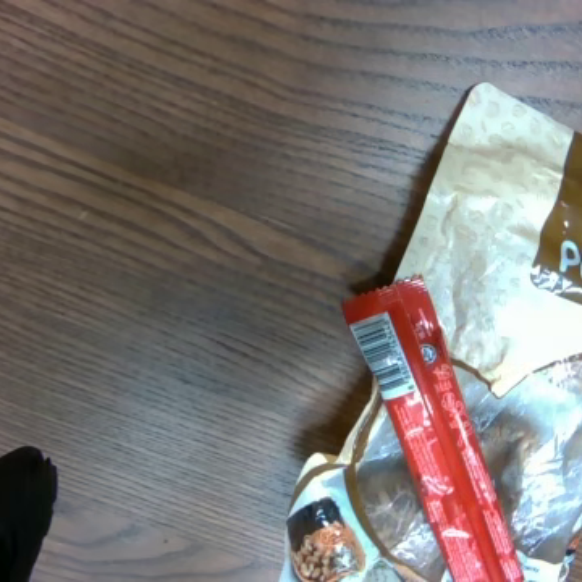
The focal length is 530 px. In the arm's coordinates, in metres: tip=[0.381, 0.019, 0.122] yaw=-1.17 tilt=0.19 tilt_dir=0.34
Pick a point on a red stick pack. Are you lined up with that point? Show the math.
Red stick pack: at (390, 316)
Where the gripper would land: (316, 291)
Gap right in the image ≈ 0.029 m
Gap up in the image ≈ -0.004 m
Image right, in the arm's axes = (cos(yaw), sin(yaw)) = (cos(-1.17), sin(-1.17)) = (0.390, -0.921)
Image up, in the arm's axes = (-sin(yaw), cos(yaw)) = (0.921, 0.390)
Move = gap right × image right + gap up × image up = 0.029 × (0.390, -0.921) + (-0.004) × (0.921, 0.390) = (0.008, -0.028) m
Goal = tip + move = (0.381, 0.019) + (0.008, -0.028) = (0.389, -0.009) m
Length of the move = √(0.008² + (-0.028)²) = 0.029 m
Lined up (within 0.02 m)? 0.029 ≥ 0.02, so no
